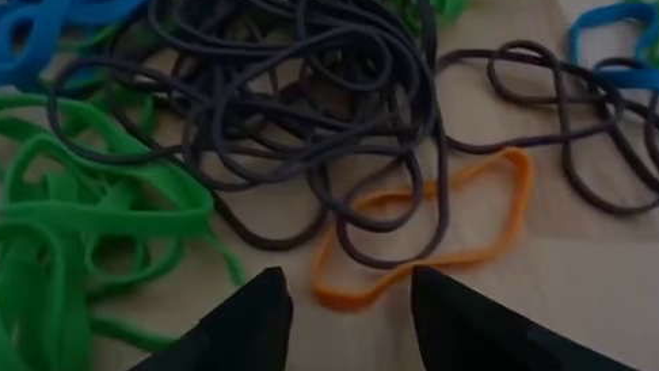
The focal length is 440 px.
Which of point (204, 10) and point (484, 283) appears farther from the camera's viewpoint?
point (204, 10)

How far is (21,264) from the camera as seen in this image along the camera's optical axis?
0.090m

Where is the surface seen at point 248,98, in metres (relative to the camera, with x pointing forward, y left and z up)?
(0.124, 0.023, 0.025)

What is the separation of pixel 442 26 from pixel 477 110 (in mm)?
40

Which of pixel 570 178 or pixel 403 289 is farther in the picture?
pixel 570 178

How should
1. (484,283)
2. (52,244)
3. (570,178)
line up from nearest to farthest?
1. (52,244)
2. (484,283)
3. (570,178)

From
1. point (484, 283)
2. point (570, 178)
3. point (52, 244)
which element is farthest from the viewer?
point (570, 178)

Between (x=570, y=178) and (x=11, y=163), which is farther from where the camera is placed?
(x=570, y=178)

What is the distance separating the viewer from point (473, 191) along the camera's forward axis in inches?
5.22

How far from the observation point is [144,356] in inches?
3.81

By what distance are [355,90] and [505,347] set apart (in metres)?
0.090

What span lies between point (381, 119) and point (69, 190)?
3.45 inches

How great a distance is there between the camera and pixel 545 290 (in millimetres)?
118

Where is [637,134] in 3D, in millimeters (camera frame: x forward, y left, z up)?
(155, -106, 17)

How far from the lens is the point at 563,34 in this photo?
17.9 cm

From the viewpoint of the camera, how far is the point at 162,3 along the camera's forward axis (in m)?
0.141

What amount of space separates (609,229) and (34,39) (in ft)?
0.570

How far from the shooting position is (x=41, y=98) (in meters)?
0.118

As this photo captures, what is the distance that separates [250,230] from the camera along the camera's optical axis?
0.115 m

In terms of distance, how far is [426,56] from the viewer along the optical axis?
14.5 centimetres

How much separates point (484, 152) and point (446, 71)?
36mm

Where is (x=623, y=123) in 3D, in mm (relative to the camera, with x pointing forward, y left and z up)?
(156, -102, 21)
